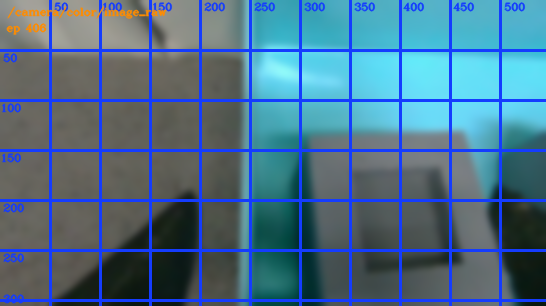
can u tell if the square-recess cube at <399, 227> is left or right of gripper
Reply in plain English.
Looks like right.
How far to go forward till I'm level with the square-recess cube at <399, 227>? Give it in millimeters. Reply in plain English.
61 mm ahead.
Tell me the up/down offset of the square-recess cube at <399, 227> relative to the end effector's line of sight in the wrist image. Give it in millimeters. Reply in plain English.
Estimate: 68 mm down.
